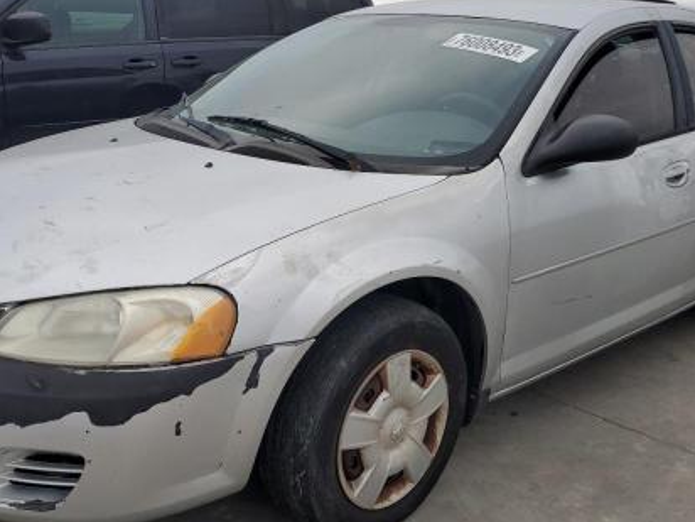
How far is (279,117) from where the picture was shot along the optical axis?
3.12 m

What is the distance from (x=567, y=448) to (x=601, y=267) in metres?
0.63

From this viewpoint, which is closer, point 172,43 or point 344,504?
point 344,504

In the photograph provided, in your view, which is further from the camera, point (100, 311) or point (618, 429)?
point (618, 429)

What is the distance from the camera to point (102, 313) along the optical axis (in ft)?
6.85

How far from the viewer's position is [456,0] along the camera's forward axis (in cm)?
367

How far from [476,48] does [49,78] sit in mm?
3218

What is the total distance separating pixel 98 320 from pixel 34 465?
0.37 m

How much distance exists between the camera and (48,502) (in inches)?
82.2

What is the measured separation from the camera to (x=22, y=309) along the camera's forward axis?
2.09 meters

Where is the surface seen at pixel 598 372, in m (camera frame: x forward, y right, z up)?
(3.81, 1.03, -0.46)

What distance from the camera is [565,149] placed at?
2.79 meters

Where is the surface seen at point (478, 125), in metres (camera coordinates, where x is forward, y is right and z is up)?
(2.88, 0.41, 0.42)

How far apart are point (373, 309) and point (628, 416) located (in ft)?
4.76

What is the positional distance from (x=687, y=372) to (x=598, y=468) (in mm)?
1033

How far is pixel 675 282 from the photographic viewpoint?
3560mm

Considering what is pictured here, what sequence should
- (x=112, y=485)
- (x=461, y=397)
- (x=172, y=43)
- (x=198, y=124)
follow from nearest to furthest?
(x=112, y=485)
(x=461, y=397)
(x=198, y=124)
(x=172, y=43)

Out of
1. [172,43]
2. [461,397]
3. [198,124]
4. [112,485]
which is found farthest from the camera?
[172,43]

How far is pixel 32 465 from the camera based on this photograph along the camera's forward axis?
2085 millimetres

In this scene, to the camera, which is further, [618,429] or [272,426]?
[618,429]

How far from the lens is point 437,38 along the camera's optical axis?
3279mm

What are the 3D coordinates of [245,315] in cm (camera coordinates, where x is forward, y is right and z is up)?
(215, -24, -13)

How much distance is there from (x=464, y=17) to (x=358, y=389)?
5.30ft
